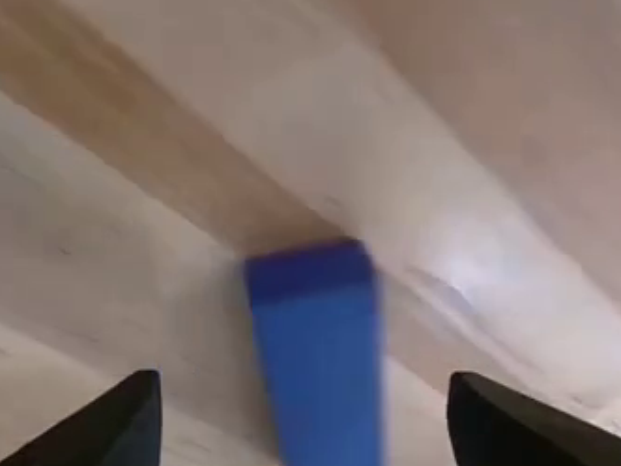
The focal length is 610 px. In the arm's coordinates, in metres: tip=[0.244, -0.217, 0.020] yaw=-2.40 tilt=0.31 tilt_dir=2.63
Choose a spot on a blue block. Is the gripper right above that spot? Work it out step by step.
Blue block: at (317, 401)
Spot straight below the gripper: (308, 329)
Offset right in the image ≈ 0.003 m
Offset up in the image ≈ -0.022 m
Image right, in the arm's axes = (cos(yaw), sin(yaw)) = (cos(-2.40), sin(-2.40)) = (-0.737, -0.675)
Image up, in the arm's axes = (-sin(yaw), cos(yaw)) = (0.675, -0.737)
Move = offset right × image right + offset up × image up = 0.003 × (-0.737, -0.675) + (-0.022) × (0.675, -0.737) = (-0.017, 0.014) m
Goal = tip + move = (0.244, -0.217) + (-0.017, 0.014) = (0.227, -0.203) m
Length of the move = √((-0.017)² + 0.014²) = 0.022 m
Lined up (within 0.02 m)? 0.022 ≥ 0.02, so no
